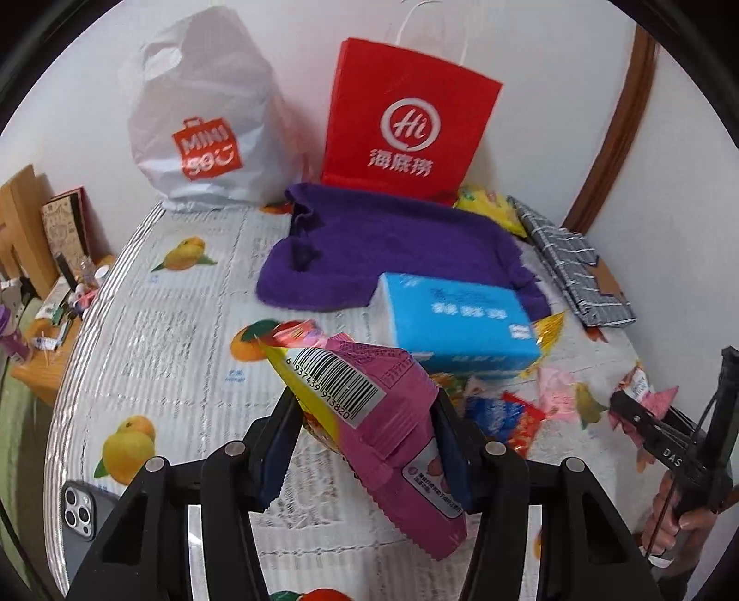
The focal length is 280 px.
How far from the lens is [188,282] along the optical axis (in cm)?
26.9

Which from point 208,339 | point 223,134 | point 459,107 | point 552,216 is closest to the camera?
point 208,339

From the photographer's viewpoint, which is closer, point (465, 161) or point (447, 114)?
point (447, 114)

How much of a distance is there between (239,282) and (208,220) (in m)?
0.15

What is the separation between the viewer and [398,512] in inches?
3.19

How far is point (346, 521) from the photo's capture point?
16.1cm

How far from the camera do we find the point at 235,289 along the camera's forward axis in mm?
276

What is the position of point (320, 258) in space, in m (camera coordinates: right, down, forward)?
(-0.051, -0.074, 0.326)

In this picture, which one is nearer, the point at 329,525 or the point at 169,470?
the point at 169,470

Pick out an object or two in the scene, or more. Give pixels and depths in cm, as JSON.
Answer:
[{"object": "magenta packet", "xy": [393, 435], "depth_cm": 8.7}, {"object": "table", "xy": [176, 333], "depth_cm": 22.8}]

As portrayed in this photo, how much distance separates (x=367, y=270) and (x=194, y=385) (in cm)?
22.4

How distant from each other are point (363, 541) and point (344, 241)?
0.33 metres

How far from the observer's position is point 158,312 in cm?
23.6

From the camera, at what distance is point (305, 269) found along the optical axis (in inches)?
12.12

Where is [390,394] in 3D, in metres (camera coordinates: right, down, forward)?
(0.009, 0.025, 0.093)

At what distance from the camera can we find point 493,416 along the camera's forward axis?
200mm

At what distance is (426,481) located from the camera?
0.08 m

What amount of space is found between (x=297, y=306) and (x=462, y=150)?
1.109ft
